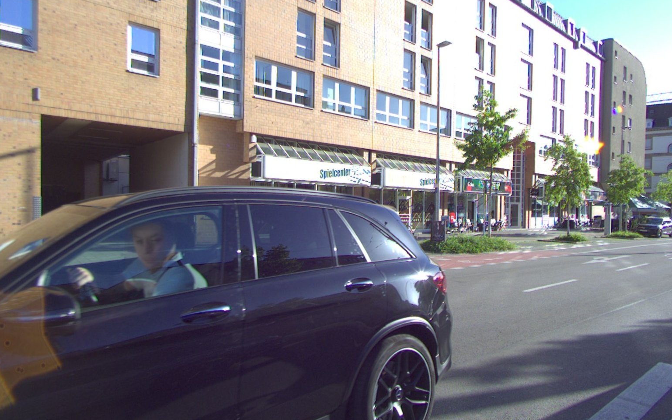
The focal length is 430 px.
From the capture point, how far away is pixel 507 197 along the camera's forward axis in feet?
121

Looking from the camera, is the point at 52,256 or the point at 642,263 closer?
the point at 52,256

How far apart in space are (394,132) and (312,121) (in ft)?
19.6

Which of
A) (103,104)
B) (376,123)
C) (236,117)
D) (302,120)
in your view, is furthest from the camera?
(376,123)

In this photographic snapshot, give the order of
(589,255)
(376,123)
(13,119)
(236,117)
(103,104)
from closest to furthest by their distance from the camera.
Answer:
(13,119), (103,104), (589,255), (236,117), (376,123)

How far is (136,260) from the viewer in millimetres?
3277

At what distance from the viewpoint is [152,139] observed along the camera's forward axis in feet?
66.3

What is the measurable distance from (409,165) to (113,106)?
1691 centimetres

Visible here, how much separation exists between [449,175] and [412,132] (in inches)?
155

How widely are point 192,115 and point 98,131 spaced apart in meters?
4.38

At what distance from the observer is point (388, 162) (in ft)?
80.9

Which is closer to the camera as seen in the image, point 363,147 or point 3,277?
point 3,277

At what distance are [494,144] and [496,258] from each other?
631 centimetres

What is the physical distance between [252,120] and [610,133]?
43844mm

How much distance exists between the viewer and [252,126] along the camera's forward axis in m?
19.0

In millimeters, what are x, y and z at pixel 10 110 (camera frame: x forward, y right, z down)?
(13417, -10168, -2995)

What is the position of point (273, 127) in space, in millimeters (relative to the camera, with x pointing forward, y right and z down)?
(19779, -2834, -3606)

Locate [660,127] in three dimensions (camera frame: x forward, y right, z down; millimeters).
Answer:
(72734, 53726, -13220)

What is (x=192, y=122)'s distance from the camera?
17227 mm

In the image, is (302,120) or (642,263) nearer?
(642,263)

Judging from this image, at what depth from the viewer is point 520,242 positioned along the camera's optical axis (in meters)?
23.6

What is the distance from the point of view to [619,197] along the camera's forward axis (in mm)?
33461

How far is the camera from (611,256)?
1635cm
